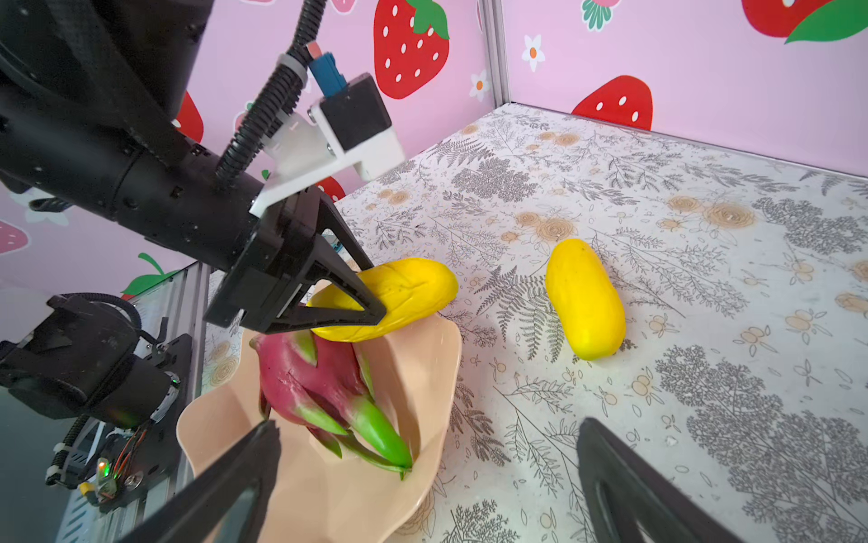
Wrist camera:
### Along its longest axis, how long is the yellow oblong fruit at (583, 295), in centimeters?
~10.5 cm

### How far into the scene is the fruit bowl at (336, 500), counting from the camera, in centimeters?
~23.5 cm

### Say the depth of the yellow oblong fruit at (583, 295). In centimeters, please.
~25.7 cm

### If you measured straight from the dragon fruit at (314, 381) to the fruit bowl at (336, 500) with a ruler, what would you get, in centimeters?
~8.7 cm

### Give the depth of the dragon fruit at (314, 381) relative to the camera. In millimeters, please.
~240 mm

